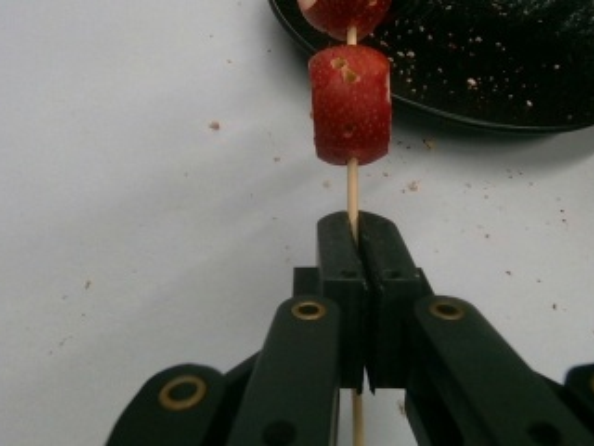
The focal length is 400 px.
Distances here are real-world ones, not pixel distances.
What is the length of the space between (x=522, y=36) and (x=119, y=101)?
227 millimetres

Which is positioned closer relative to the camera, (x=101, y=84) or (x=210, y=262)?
(x=210, y=262)

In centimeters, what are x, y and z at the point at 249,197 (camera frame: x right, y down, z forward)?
(-1.8, -1.0, 15.8)

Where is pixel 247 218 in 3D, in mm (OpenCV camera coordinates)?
(-18, -2, 153)

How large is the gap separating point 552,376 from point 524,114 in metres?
0.112

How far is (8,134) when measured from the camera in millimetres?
165

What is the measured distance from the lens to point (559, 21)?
0.787 feet

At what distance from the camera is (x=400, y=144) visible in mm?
184

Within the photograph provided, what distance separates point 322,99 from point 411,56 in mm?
143

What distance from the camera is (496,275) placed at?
14.9cm

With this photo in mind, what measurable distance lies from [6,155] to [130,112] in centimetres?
5.0

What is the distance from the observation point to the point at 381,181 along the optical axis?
17.0cm

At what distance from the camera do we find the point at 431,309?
0.071m

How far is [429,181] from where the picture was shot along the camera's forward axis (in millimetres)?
173

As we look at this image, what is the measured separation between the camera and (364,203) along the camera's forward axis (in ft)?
0.533

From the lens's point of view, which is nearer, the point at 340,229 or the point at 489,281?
the point at 340,229

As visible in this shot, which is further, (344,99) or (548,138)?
(548,138)

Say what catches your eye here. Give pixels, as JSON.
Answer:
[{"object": "wooden skewer", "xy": [349, 190]}]
